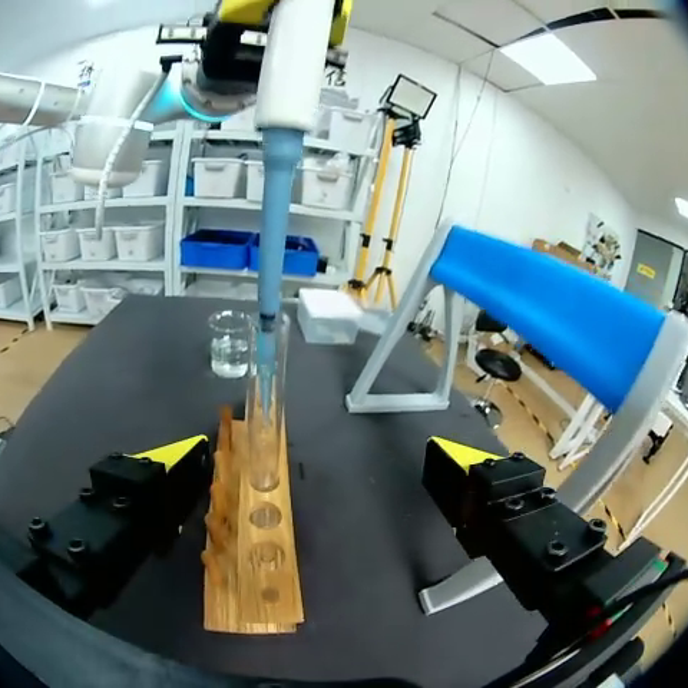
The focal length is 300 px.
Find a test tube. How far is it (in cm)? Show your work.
Pixel: (267, 379)
Edge pixels: (246, 401), (282, 404)
Size in pixels = √((282 − 246)² + (404 − 401)²) = 36 px
True size ≈ 2.0 cm
Depth = focal length × true size / size in pixels = 300 × 2.0 / 36 = 16.7 cm
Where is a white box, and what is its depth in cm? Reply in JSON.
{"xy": [217, 175], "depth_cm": 146.8}
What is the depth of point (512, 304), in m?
0.207
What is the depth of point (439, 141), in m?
2.038
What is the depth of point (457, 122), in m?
1.964
